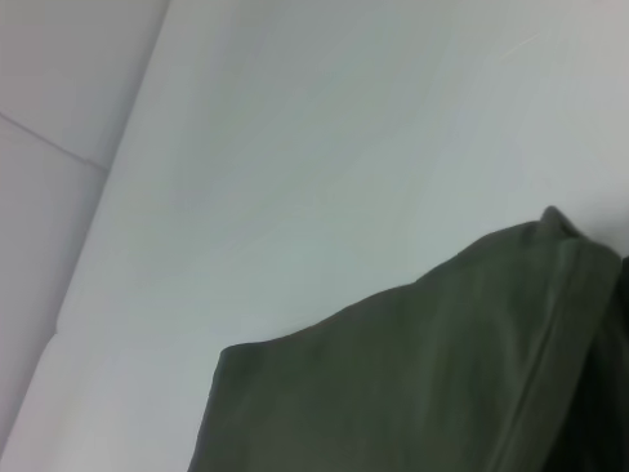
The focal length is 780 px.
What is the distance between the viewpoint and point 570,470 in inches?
9.40

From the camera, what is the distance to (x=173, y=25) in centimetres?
102.2

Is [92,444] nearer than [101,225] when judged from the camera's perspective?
Yes

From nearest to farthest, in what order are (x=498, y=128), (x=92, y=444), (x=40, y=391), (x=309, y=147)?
1. (x=498, y=128)
2. (x=309, y=147)
3. (x=92, y=444)
4. (x=40, y=391)

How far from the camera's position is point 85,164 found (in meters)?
0.963

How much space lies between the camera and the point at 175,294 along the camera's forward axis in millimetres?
610

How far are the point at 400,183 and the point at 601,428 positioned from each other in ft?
0.668

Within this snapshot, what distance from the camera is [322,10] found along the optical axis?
0.623 meters

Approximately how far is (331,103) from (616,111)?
24.6 cm

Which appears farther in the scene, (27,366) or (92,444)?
(27,366)

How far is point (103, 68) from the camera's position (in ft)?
3.324

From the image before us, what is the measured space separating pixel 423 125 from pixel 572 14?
94 mm

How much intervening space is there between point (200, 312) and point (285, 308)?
0.395 ft

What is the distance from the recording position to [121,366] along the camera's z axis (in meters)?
0.633

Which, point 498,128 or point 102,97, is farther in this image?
point 102,97

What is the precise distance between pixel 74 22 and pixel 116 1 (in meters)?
0.076

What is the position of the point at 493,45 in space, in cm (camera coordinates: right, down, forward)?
(9.2, -9.8, 40.7)

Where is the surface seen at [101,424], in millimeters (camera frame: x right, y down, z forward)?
(-169, 150, 614)

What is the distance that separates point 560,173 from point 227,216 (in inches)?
12.53

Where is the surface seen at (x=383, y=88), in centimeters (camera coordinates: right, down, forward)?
(4.2, -9.1, 48.4)

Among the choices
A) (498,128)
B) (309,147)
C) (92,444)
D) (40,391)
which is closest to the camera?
(498,128)

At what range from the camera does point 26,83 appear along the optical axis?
3.082 ft

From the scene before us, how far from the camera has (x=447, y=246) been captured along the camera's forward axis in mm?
360
